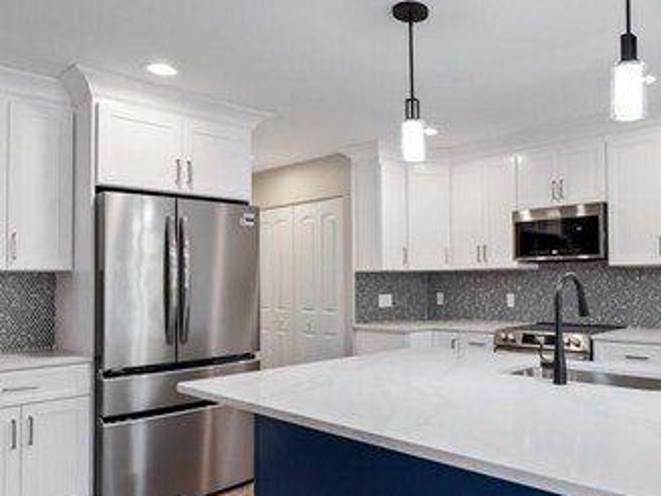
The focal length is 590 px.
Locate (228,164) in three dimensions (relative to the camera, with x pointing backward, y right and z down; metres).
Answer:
(-4.01, -0.61, -0.53)

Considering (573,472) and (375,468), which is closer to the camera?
(573,472)

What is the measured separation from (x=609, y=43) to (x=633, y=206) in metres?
1.45

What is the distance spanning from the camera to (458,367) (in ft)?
7.82

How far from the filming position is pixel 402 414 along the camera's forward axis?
1654 millimetres

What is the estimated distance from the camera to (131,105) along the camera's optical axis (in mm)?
3634

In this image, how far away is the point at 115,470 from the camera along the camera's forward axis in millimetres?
3405

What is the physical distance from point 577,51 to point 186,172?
7.75ft

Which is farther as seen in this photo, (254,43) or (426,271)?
(426,271)

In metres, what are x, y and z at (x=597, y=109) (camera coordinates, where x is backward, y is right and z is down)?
(-3.70, 1.79, -0.93)

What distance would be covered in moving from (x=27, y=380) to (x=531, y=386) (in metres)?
2.52

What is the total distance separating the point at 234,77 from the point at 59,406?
6.33 ft

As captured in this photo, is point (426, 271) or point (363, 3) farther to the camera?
point (426, 271)

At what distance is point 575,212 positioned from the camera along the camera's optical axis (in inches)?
155

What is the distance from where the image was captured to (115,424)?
11.2 ft

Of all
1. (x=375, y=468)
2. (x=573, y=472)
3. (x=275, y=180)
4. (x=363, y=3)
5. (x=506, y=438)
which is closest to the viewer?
(x=573, y=472)

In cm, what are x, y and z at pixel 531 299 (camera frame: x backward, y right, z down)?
(-460, 165, 42)

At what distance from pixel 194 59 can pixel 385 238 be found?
7.06 ft

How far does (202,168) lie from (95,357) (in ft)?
4.10

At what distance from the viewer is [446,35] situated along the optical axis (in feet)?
8.68

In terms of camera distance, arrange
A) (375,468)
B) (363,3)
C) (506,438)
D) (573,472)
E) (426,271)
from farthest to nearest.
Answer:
(426,271) > (363,3) > (375,468) > (506,438) > (573,472)

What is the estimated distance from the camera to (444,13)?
242 cm

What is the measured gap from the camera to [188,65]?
10.7ft
